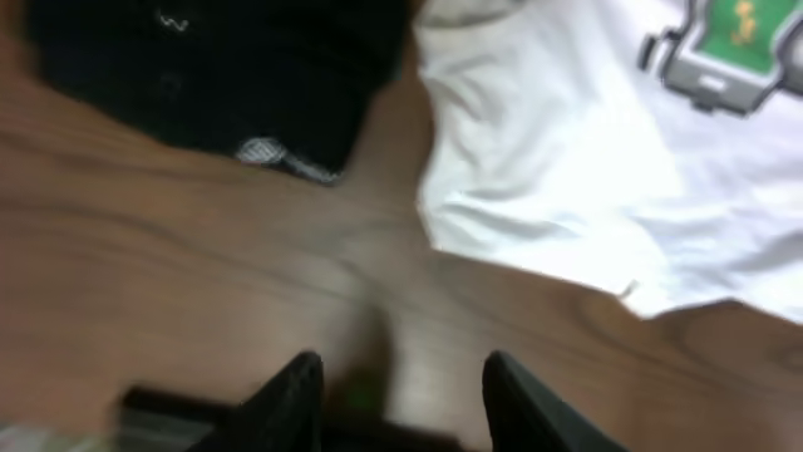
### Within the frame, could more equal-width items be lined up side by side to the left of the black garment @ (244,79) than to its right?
no

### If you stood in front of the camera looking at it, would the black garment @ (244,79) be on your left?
no

